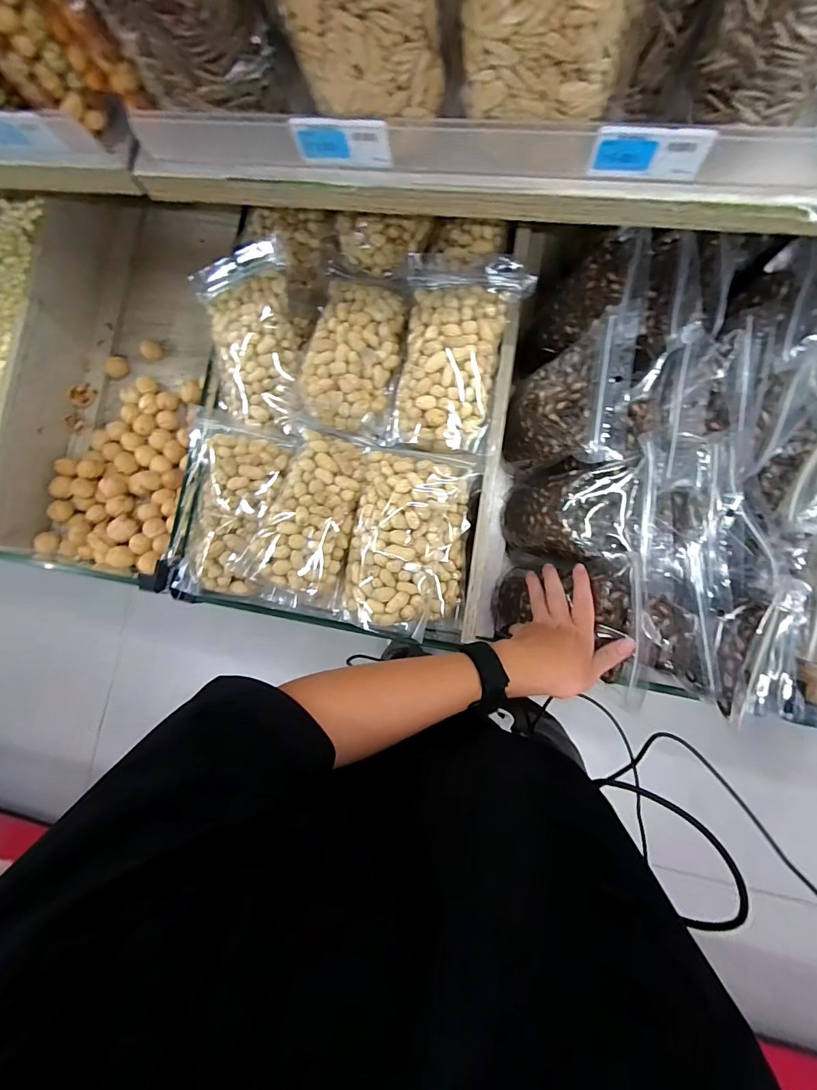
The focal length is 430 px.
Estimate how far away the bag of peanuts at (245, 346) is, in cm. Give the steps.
Endpoints: (239, 248), (285, 433)
True span ≈ 23.6 cm
Span in the image = √((285 − 239)² + (433 − 248)²) = 191 px
Depth = focal length × true span ÷ span in the image = 430 × 23.6 ÷ 191 = 53.1 cm
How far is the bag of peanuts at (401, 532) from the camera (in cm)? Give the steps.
Endpoints: (413, 453), (383, 630)
True span ≈ 20.5 cm
Span in the image = √((413 − 383)² + (630 − 453)²) = 180 px
Depth = focal length × true span ÷ span in the image = 430 × 20.5 ÷ 180 = 49.0 cm
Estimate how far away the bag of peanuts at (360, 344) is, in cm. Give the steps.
Endpoints: (375, 279), (331, 429)
True span ≈ 18.4 cm
Span in the image = √((375 − 331)² + (429 − 279)²) = 156 px
Depth = focal length × true span ÷ span in the image = 430 × 18.4 ÷ 156 = 50.7 cm
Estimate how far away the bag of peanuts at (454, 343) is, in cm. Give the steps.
Endpoints: (472, 264), (454, 452)
True span ≈ 21.4 cm
Span in the image = √((472 − 454)² + (452 − 264)²) = 189 px
Depth = focal length × true span ÷ span in the image = 430 × 21.4 ÷ 189 = 48.7 cm
